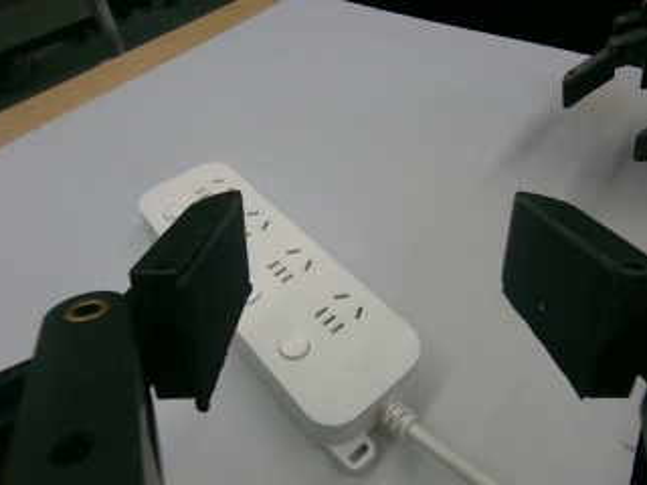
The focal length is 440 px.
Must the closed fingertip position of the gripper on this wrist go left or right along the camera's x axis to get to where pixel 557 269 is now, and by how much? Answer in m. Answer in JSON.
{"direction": "right", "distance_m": 0.037}

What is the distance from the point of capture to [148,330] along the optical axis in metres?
0.078

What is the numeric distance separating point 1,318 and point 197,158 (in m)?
0.176

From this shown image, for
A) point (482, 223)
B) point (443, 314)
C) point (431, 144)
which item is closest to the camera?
point (443, 314)

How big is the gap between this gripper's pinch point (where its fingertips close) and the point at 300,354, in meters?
0.121

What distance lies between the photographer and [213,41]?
0.522 m

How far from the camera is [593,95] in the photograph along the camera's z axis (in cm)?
40.8

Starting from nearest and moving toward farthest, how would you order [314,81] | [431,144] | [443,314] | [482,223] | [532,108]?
[443,314]
[482,223]
[431,144]
[532,108]
[314,81]

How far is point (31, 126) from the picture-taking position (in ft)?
1.439

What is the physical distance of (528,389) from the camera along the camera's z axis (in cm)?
22.4

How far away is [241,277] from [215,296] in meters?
0.018

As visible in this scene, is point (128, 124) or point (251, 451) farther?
point (128, 124)

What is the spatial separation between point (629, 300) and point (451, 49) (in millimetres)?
479

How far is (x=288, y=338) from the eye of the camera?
0.710ft

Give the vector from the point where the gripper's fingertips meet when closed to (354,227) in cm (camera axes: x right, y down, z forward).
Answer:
(1.2, -0.6, 20.3)

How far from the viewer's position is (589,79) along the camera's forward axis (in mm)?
289

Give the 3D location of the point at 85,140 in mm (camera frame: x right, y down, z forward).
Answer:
(-209, -90, 397)

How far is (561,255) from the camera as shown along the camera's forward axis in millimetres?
86

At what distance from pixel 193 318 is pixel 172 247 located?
0.015 m

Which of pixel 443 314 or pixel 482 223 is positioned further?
pixel 482 223

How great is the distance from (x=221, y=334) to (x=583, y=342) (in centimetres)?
7.0

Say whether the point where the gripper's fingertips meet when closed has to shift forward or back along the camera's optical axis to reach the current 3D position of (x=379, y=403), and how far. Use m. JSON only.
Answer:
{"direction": "forward", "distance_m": 0.092}

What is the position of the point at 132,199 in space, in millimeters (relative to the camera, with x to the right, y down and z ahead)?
(-145, -33, 342)

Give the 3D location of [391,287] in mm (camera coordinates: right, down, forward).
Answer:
(43, 28, 273)

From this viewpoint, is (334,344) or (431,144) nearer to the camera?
(334,344)

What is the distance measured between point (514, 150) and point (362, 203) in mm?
143

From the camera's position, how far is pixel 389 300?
267 mm
